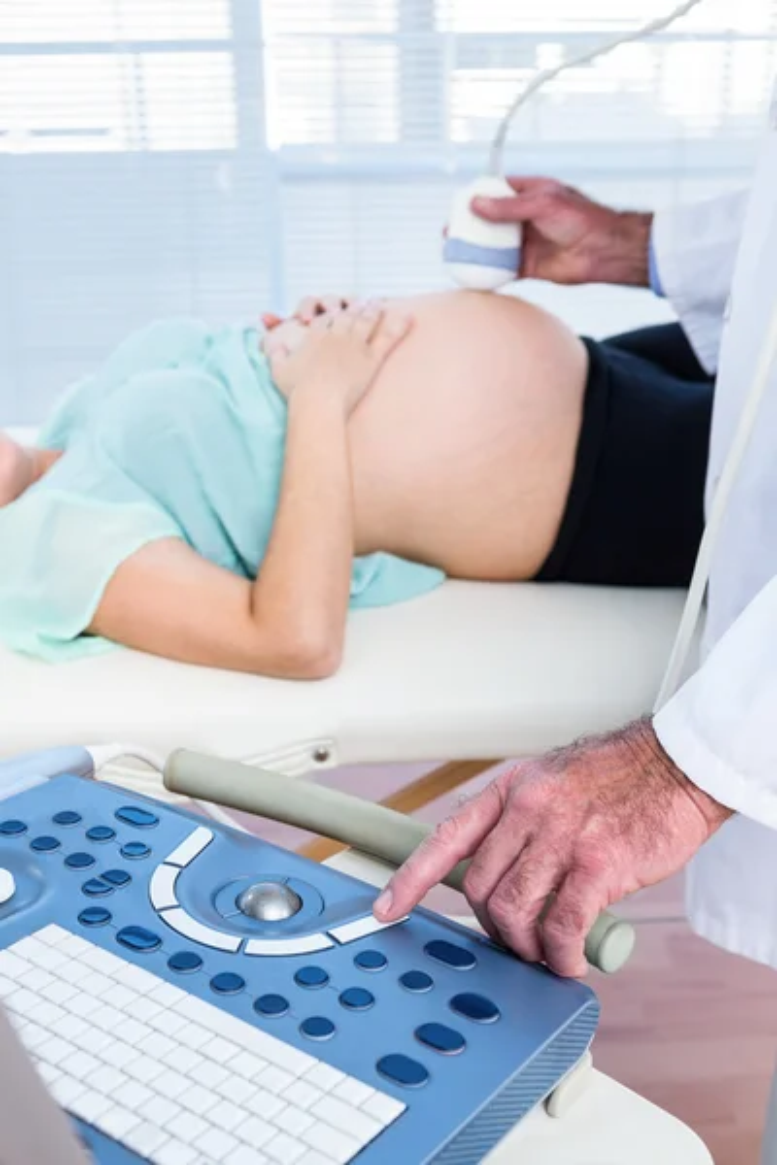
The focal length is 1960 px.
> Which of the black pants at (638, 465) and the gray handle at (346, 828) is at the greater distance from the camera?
black pants
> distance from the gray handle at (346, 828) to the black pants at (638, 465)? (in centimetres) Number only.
66.8
